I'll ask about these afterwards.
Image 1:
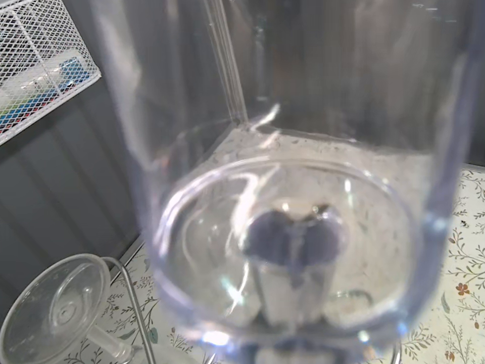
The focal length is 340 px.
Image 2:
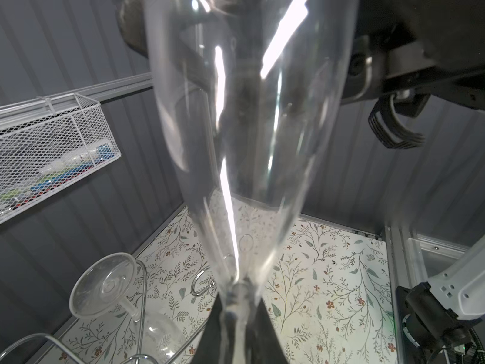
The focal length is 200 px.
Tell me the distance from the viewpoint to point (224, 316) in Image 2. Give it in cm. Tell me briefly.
The camera sees point (224, 316) in Image 2 at a depth of 7.6cm.

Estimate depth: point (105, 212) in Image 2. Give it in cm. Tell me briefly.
Looking through the camera, point (105, 212) in Image 2 is about 56.8cm away.

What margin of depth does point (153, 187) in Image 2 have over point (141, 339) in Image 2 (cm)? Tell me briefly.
Relative to the camera, point (153, 187) in Image 2 is deeper than point (141, 339) in Image 2 by 25.0cm.

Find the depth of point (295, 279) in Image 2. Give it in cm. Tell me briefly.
The range from the camera to point (295, 279) in Image 2 is 57.0cm.

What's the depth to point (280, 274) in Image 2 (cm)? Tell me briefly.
Relative to the camera, point (280, 274) in Image 2 sits at a depth of 58.3cm.

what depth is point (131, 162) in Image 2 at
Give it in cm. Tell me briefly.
Relative to the camera, point (131, 162) in Image 2 sits at a depth of 61.1cm.

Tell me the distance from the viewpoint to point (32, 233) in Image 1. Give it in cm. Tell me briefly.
The estimated depth of point (32, 233) in Image 1 from the camera is 58.7cm.

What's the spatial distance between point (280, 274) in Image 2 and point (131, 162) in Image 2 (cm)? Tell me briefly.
The straight-line distance between point (280, 274) in Image 2 and point (131, 162) in Image 2 is 53.8cm.

